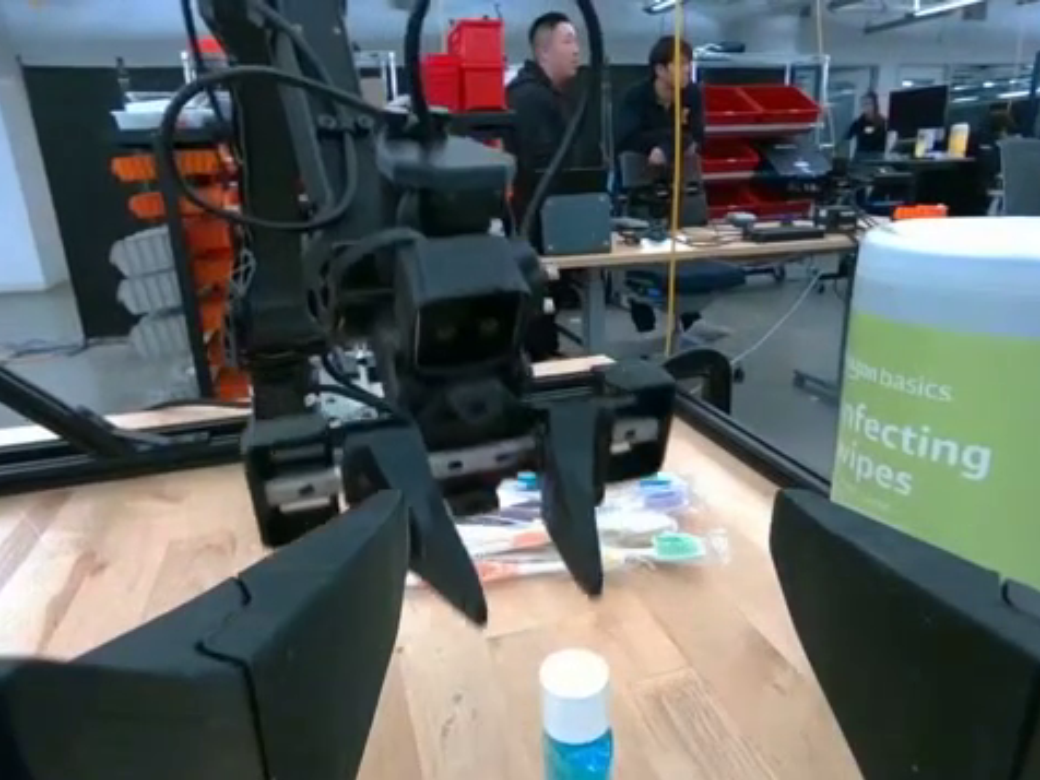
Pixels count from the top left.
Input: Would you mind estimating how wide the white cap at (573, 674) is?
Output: 2.0 centimetres
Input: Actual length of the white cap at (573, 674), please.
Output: 2.8 centimetres
